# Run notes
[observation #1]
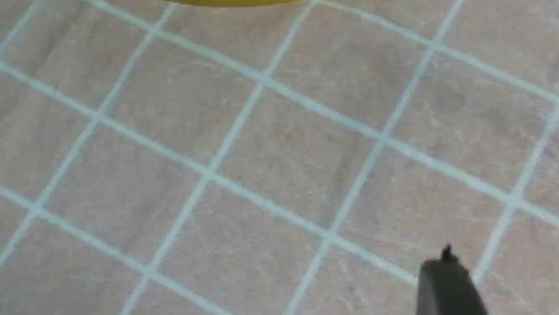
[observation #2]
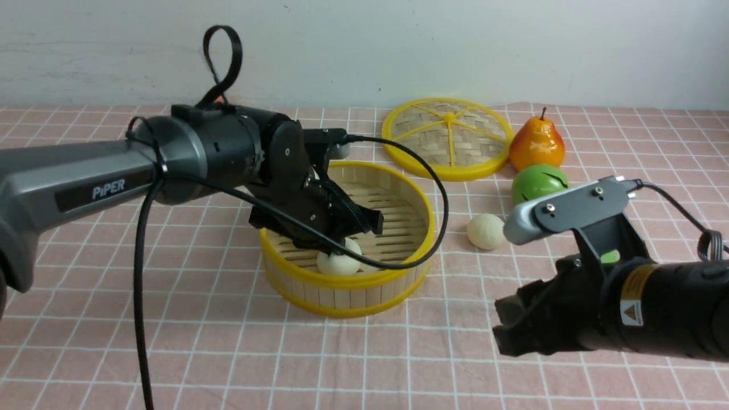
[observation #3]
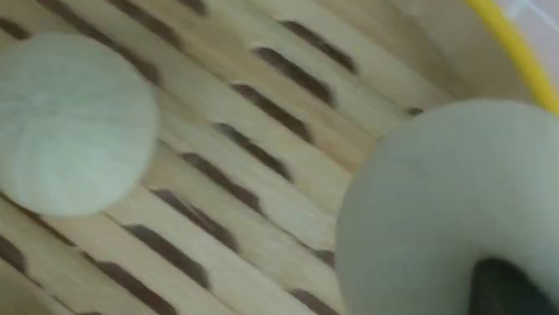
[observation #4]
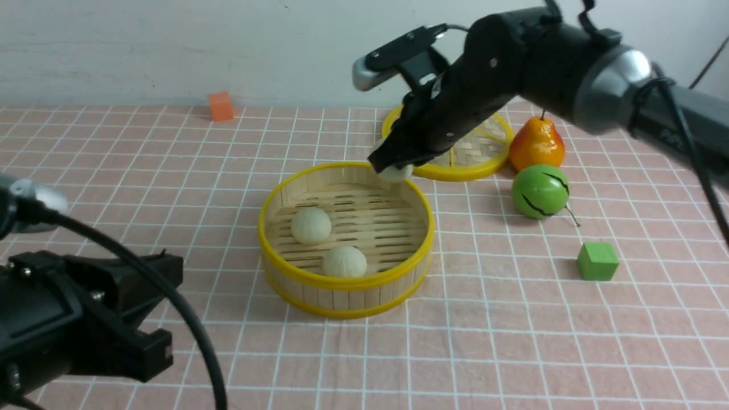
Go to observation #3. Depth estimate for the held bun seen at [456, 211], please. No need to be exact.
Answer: 109 mm
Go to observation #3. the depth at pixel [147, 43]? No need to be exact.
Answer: 238 mm
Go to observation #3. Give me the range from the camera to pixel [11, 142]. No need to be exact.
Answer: 192 mm
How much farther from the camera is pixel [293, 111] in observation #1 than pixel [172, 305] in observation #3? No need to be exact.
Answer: 55 mm
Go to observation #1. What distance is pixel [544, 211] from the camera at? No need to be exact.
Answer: 262 mm
